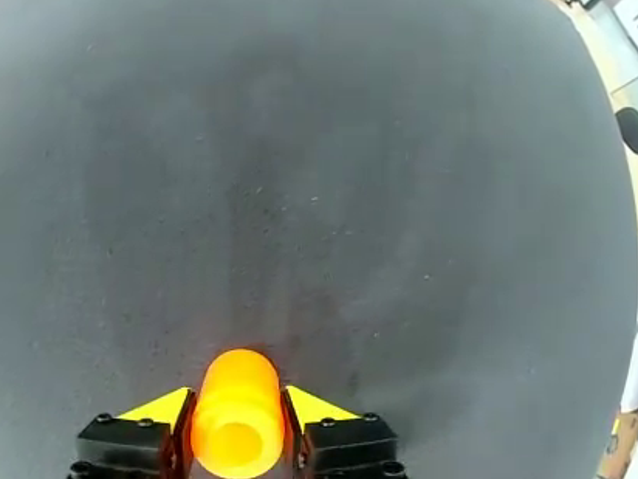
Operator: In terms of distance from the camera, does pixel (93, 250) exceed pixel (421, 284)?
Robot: no
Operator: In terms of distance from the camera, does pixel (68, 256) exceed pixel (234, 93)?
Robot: no
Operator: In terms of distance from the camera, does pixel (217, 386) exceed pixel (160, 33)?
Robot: no
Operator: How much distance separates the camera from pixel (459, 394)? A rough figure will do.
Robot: 14 centimetres
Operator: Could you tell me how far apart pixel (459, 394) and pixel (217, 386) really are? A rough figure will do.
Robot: 12 centimetres
